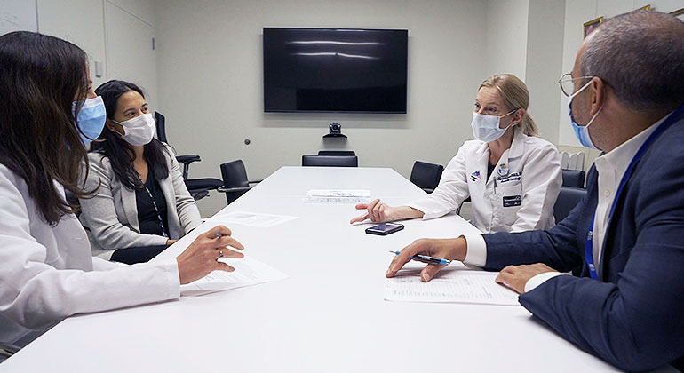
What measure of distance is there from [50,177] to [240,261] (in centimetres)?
52

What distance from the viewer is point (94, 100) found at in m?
1.61

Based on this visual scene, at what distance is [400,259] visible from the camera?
121 centimetres

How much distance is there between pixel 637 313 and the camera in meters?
0.72

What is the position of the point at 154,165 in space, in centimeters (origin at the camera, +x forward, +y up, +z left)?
(238, 10, 94)

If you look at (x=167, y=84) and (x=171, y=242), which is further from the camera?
(x=167, y=84)

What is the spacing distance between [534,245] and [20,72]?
4.50ft

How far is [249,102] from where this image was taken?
5.64 meters

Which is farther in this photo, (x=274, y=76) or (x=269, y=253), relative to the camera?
(x=274, y=76)

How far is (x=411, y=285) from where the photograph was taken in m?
1.14

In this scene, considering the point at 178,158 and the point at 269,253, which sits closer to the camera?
the point at 269,253

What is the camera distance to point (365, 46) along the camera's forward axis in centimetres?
554

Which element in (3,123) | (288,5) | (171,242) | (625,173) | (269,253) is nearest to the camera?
(625,173)

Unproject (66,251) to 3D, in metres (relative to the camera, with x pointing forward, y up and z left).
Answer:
(1.30, -0.18, 0.76)

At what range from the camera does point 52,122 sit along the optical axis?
1.19m

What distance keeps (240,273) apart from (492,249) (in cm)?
66

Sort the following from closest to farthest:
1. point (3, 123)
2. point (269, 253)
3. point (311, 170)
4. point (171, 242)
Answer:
point (3, 123)
point (269, 253)
point (171, 242)
point (311, 170)

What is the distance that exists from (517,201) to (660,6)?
2.10m

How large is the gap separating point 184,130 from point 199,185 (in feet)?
6.20

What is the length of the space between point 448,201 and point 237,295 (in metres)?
1.27

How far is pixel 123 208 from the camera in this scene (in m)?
2.17

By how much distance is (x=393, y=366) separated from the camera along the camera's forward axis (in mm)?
763

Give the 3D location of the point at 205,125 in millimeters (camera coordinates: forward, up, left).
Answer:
(5648, 724, 1622)
